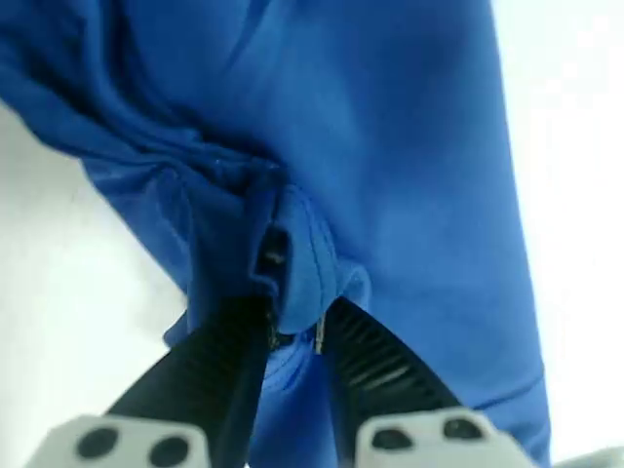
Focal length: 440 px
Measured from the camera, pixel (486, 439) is 2.9 in away.
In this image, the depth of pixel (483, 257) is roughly 5.4 in.
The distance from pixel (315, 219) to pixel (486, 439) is 2.9 in.
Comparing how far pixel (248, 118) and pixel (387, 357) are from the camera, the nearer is pixel (387, 357).
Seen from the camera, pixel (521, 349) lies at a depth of 6.0 in.
